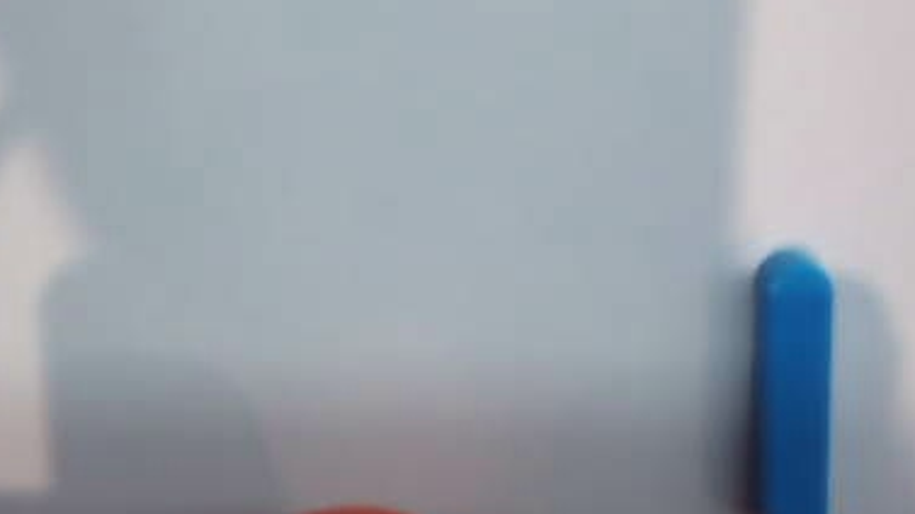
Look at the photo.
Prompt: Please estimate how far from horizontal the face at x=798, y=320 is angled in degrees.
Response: About 5 degrees

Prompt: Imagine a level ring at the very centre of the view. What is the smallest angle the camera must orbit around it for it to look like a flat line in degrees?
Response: About 76 degrees

